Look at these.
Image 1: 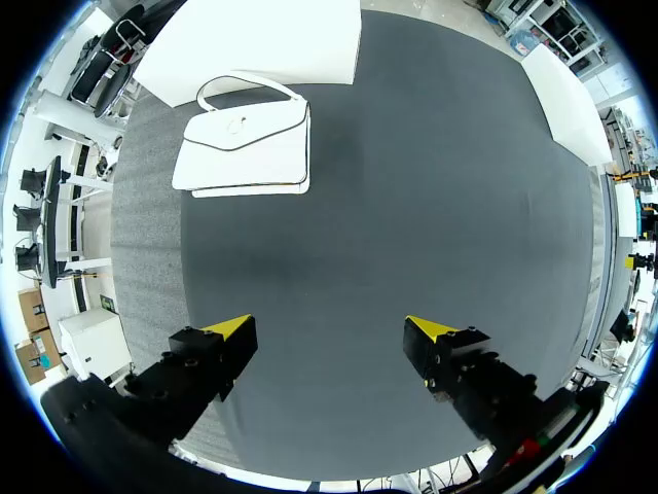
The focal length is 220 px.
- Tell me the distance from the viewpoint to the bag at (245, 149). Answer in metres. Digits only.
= 0.248
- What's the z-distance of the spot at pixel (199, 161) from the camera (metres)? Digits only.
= 0.250
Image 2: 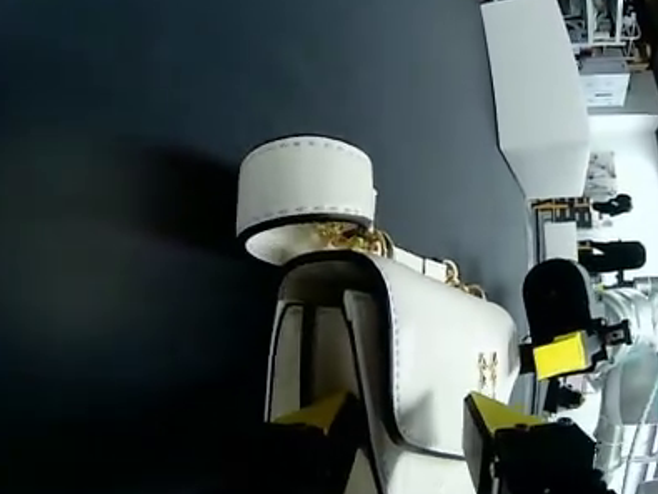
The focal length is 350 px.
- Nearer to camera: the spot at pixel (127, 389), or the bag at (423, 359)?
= spot at pixel (127, 389)
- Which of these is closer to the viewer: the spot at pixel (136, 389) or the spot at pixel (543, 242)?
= spot at pixel (136, 389)
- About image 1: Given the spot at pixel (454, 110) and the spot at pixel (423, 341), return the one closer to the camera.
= spot at pixel (423, 341)
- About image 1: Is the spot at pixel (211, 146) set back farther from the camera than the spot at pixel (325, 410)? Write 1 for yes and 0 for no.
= 0
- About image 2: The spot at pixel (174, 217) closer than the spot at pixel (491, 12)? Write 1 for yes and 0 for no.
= 1
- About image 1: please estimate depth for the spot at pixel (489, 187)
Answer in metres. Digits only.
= 0.311
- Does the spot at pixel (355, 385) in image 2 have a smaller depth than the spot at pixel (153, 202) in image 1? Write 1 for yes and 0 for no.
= 1
